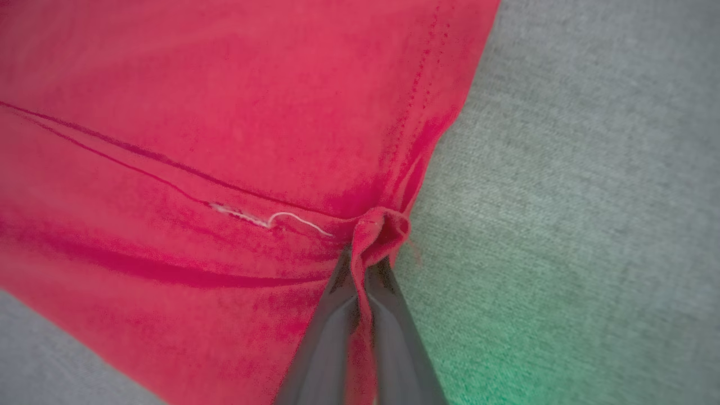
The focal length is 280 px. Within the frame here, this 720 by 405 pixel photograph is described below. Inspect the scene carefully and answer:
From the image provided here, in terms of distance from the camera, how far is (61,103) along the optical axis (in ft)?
0.362

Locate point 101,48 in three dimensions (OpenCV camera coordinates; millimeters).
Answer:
(-105, -64, 109)

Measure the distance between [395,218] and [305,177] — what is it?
0.034m

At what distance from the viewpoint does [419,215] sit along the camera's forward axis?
0.091 metres

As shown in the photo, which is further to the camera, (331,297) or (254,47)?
(254,47)

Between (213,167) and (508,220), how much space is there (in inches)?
4.01

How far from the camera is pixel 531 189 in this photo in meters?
0.088

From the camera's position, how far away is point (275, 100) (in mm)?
98

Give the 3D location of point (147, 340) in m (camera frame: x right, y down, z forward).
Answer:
(-0.075, 0.049, 0.098)

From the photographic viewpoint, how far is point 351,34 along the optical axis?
3.77 inches

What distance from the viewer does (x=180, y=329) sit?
0.315 ft

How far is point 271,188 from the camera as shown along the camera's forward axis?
96mm

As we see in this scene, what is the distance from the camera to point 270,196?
9.5 cm

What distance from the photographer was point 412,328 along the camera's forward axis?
0.210 feet

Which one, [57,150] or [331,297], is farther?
[57,150]

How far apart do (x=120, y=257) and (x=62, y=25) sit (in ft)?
0.354

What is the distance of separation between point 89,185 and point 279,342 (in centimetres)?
9.5

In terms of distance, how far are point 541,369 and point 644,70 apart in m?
0.106

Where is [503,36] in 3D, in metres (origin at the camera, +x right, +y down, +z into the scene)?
(0.051, -0.059, 0.096)

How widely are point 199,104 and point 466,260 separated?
0.356ft
